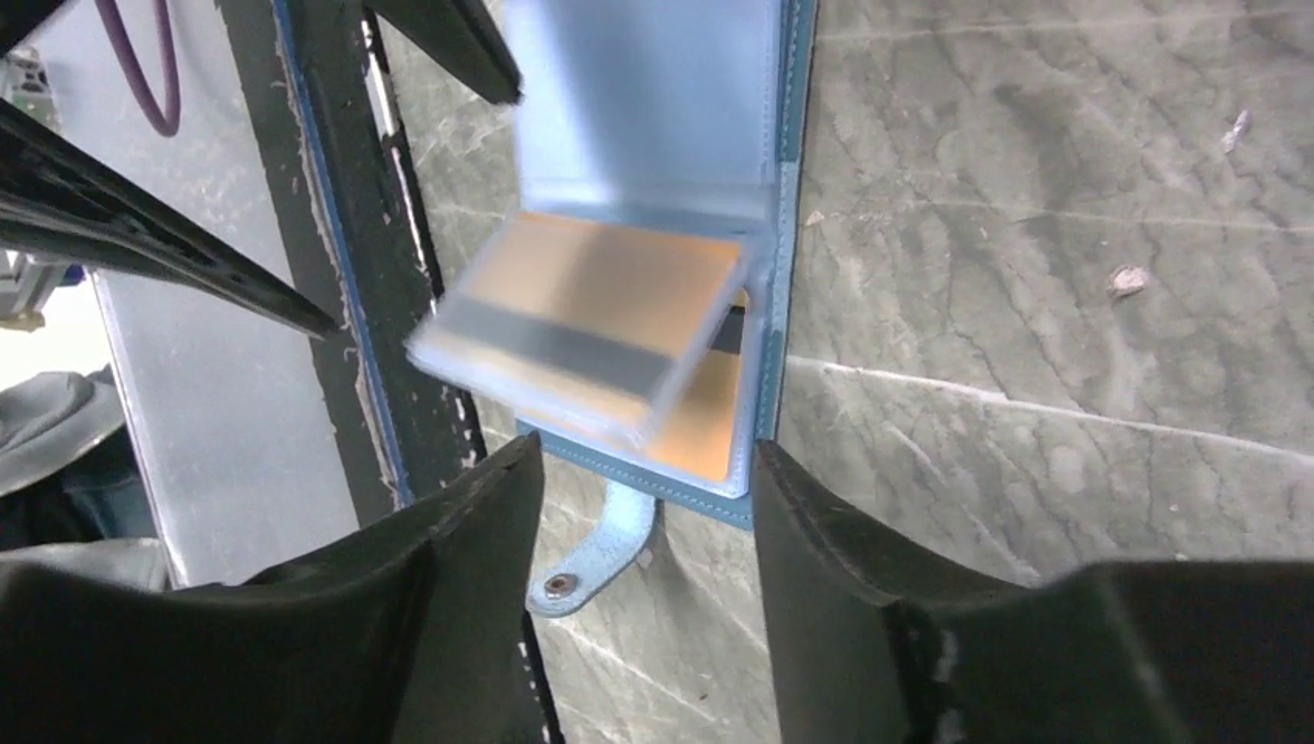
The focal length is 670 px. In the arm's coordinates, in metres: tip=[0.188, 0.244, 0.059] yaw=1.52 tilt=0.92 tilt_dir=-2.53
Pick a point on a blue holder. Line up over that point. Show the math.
Blue holder: at (659, 117)
Spot straight below the gripper: (755, 411)
Error right in the image ≈ -0.028 m
Error up in the image ≈ 0.079 m
Image right, in the arm's axes = (cos(yaw), sin(yaw)) = (cos(1.52), sin(1.52)) = (0.051, 0.999)
Image up, in the arm's axes = (-sin(yaw), cos(yaw)) = (-0.999, 0.051)
Move = error right × image right + error up × image up = -0.028 × (0.051, 0.999) + 0.079 × (-0.999, 0.051) = (-0.080, -0.024) m
Target = tip + move = (0.188, 0.244) + (-0.080, -0.024) = (0.108, 0.220) m
Distance to move = √((-0.080)² + (-0.024)²) = 0.084 m
Lined up to begin with (within 0.02 m)? 0.084 ≥ 0.02, so no
